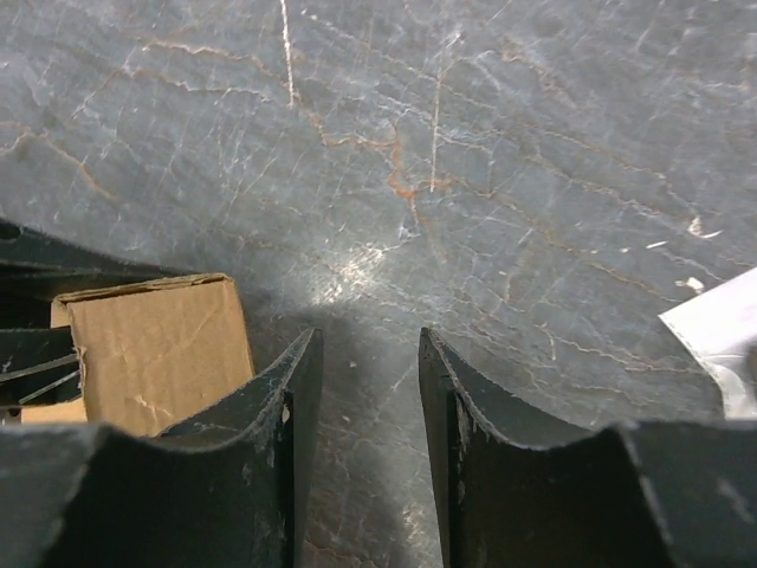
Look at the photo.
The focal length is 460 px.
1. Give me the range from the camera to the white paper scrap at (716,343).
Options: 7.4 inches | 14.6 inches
7.4 inches
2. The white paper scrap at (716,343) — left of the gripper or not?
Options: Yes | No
No
